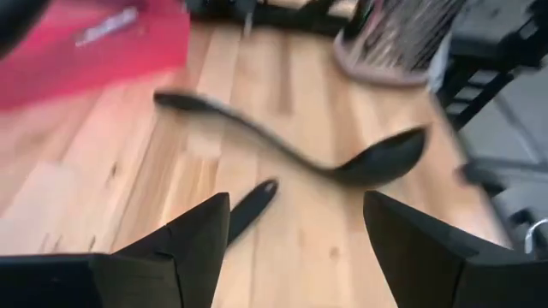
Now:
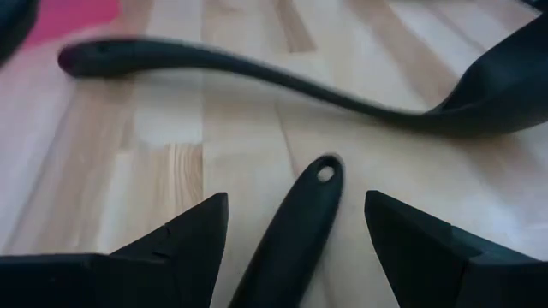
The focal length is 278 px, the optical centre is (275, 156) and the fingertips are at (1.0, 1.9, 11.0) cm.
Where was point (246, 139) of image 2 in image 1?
[239, 162]
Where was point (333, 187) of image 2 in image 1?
[269, 194]
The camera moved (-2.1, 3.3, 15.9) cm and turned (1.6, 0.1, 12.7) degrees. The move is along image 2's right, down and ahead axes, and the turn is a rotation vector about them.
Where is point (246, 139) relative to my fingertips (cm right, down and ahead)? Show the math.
Match in image 1: (239, 162)
Lens distortion: small
With the camera's turn undone = (239, 162) rotated by (-1.6, -0.1, -12.7) degrees = (242, 178)
Shift in y = 178 - 139 = 39 px
Pixels from centre = 178 - 156 = 22 px
Depth = (focal length · move down - pixels from centre · move ahead) / shift = (278 · 3.3 - 22 · 15.9) / 39 = (917.4 - 349.8) / 39 = 567.6 / 39 = 14.6 cm
Right of the camera = (x - centre x) · depth / focal length = (246 - 275) · 14.6 / 278 = -1.5 cm
Down from the camera = (y - centre y) · depth / focal length = (139 - 156) · 14.6 / 278 = -0.9 cm
Offset = (right, down, depth) - fingertips = (-1.5, -0.9, 14.6) - (1.0, 1.9, 11.0) = (-2.5, -2.8, 3.6) cm
Between the fingers? no
